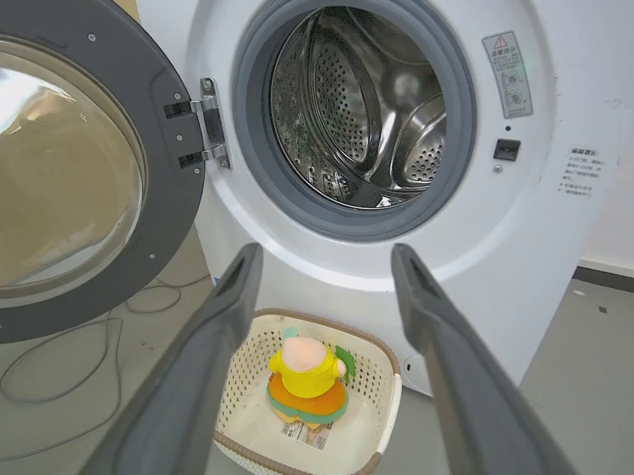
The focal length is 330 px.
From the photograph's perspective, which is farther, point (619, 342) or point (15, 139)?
point (619, 342)

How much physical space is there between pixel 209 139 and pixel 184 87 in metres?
0.08

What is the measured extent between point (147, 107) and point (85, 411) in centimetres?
60.9

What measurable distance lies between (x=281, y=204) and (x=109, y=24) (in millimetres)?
319

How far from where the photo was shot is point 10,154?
33.8 cm

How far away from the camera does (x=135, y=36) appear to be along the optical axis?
39.0 cm

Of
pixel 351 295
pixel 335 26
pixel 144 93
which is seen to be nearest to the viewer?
pixel 144 93

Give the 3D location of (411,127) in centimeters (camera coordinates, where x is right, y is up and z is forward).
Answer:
(21.7, 25.3, 73.7)

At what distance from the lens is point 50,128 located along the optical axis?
1.139ft

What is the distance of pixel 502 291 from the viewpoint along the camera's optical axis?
16.11 inches

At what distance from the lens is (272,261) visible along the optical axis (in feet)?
1.96

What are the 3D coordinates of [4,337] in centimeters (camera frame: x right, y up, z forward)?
(-42.5, -13.6, 42.6)

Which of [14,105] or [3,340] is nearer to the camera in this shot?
[14,105]

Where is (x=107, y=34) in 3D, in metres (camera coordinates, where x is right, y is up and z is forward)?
(-0.248, 0.241, 0.372)

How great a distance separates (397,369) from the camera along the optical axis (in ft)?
1.63

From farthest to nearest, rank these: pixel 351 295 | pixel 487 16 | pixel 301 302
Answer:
pixel 301 302, pixel 351 295, pixel 487 16

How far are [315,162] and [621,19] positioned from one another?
632mm

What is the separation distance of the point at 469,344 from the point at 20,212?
48.2 centimetres

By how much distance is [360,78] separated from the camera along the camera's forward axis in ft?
2.44

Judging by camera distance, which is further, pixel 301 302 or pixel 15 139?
pixel 301 302

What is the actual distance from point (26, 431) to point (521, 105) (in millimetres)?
962

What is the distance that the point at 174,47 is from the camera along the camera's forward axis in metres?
0.46

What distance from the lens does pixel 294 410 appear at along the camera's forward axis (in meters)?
0.56
